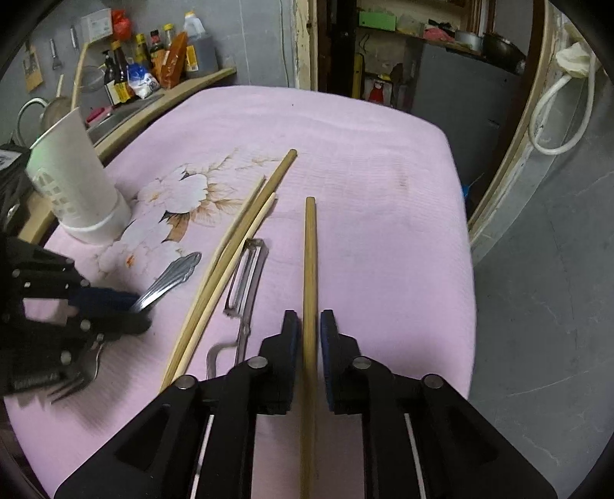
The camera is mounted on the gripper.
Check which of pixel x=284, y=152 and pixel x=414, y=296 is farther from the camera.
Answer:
pixel x=284, y=152
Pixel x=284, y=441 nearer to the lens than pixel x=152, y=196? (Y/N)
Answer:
Y
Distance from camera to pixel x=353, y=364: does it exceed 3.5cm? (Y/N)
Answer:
Y
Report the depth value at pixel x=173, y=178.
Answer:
21.0cm
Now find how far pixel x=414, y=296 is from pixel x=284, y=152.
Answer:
17.9cm
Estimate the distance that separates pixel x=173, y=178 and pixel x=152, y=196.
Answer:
2.9cm
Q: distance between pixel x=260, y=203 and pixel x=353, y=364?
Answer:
14.0cm
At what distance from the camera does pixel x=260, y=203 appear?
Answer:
18.0cm
